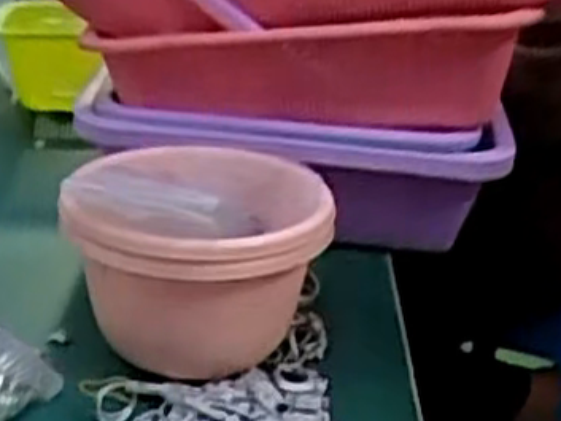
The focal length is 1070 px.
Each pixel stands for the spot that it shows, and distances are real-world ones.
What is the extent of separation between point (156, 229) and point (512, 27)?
0.254m

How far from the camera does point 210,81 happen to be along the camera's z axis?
2.230 feet

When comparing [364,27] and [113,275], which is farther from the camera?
[364,27]

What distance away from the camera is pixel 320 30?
60.9 centimetres

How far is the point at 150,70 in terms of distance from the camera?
671 mm

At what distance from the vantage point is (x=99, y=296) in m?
0.561

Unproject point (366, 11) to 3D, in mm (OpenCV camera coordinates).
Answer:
(48, -111, 612)

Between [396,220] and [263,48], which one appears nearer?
[263,48]

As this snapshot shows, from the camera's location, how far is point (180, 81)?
26.95 inches

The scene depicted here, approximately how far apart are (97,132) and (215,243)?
0.203 meters

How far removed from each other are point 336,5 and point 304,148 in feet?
0.327

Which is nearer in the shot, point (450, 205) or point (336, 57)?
point (336, 57)

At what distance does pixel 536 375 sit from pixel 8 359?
80.9 cm

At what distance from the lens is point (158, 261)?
52.2 centimetres

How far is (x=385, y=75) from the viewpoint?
0.652 meters

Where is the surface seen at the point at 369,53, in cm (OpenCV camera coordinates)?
(5.2, -9.2, 63.4)

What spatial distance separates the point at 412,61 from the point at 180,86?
0.150 metres

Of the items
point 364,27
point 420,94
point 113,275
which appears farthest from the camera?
point 420,94

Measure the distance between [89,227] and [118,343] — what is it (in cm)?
9.7

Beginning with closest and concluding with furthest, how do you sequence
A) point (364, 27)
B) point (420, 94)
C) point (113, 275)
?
1. point (113, 275)
2. point (364, 27)
3. point (420, 94)

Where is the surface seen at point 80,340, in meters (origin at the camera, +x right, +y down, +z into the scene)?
(-0.120, 0.078, 0.631)

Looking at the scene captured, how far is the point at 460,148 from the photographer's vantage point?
0.668 m

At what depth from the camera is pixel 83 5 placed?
2.266 feet
